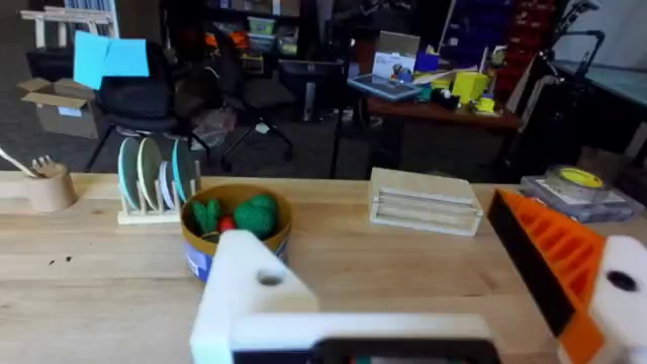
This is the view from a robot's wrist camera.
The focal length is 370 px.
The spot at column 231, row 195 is 8.3 cm above the table.
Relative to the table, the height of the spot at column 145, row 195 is 6.2 cm.
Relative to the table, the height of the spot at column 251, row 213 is 9.2 cm.
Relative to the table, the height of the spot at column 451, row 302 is 0.0 cm.
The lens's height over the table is 36.9 cm.
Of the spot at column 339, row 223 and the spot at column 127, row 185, the spot at column 127, row 185 is higher.
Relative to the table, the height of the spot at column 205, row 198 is 9.0 cm.
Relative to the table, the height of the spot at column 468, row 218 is 2.9 cm.
